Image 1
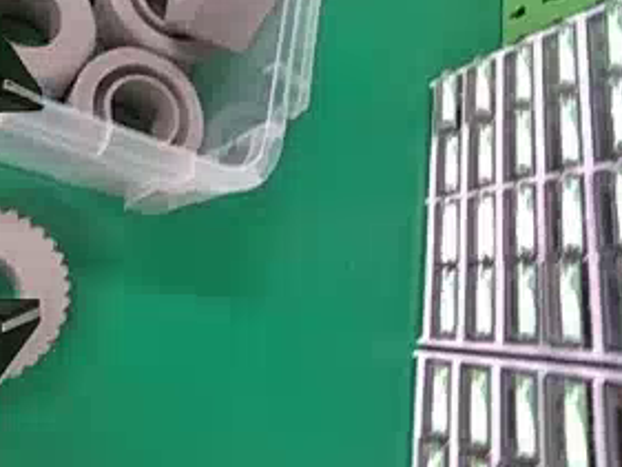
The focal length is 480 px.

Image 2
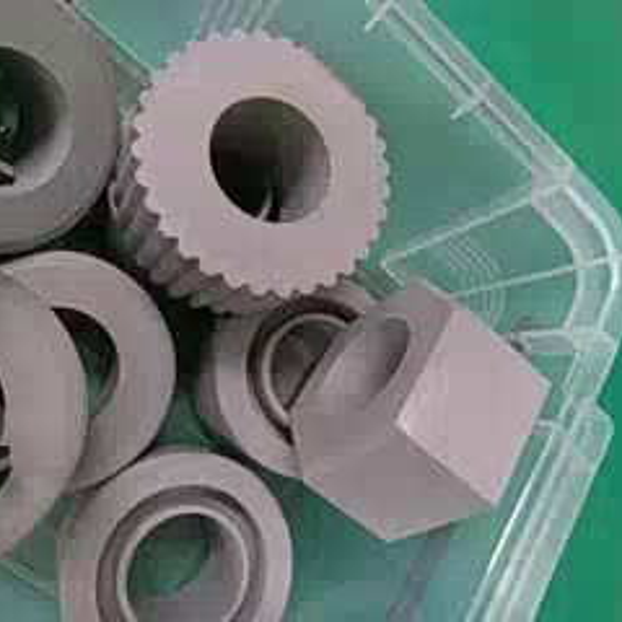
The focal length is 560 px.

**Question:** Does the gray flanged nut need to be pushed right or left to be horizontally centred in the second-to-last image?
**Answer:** right

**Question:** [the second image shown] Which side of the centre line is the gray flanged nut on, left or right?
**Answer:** right

